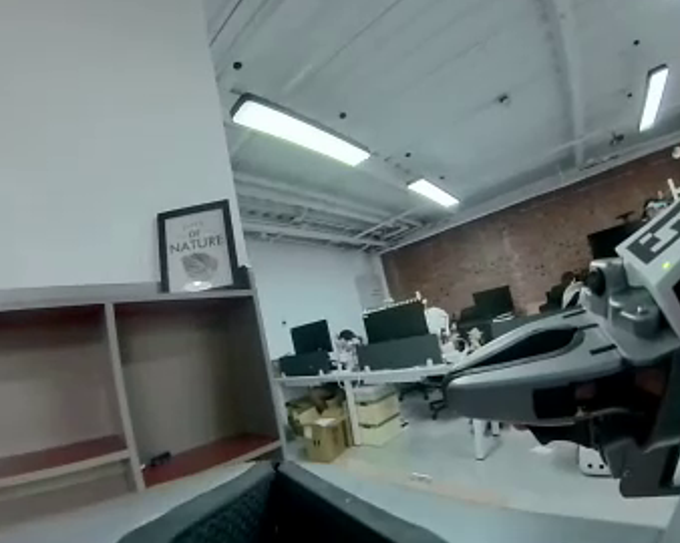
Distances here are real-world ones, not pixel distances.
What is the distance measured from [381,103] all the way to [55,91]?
2584 mm

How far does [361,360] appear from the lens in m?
2.94

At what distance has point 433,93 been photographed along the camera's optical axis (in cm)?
261.3

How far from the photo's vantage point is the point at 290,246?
4.67 m

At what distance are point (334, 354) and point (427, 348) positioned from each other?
117.1 cm

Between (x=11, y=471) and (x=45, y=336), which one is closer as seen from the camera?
(x=11, y=471)

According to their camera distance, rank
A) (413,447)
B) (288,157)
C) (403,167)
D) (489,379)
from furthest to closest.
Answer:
(403,167) > (288,157) > (413,447) > (489,379)

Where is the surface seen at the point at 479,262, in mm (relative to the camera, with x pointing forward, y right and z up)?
(5231, 2405, 188)

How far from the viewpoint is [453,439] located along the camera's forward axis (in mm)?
2618

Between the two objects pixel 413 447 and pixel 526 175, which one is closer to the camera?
pixel 413 447

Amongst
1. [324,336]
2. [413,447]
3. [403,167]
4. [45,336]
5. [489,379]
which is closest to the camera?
[489,379]

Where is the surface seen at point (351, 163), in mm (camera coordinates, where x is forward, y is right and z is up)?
(2556, 107, 901)

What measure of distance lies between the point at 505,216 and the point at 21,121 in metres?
5.82

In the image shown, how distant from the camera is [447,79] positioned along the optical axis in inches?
96.71

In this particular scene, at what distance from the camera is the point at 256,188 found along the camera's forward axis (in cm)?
307.3

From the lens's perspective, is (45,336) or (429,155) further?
(429,155)

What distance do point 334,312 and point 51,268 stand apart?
460.0 cm

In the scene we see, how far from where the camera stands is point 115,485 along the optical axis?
0.34 metres

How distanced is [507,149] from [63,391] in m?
4.79

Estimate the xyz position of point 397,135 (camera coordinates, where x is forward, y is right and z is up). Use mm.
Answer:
(3160, 622, 1415)

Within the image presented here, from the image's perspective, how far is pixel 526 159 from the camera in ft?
13.77

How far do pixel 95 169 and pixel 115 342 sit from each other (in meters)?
0.40

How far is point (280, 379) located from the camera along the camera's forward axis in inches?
146.78
